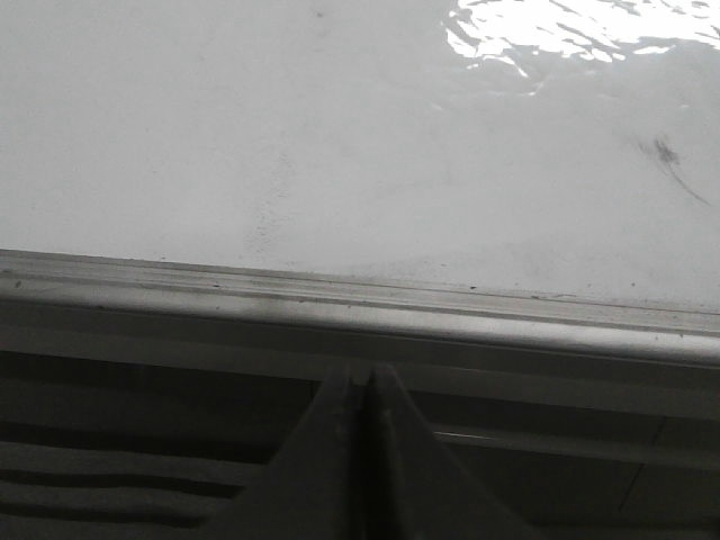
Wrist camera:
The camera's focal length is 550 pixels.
- What is the distance between the spot at <129, 45> and the board near <339, 145>, measured point to point? Answer in a sentence.
- That's roughly 10.1 cm.
- Please estimate how far the spot at <504, 153> lies from the spot at <595, 340>. Tell me briefly.
- Roughly 7.8 cm.
- The spot at <329, 329> to the spot at <631, 348>, how far? Tell me briefly.
- Roughly 11.0 cm in a straight line.
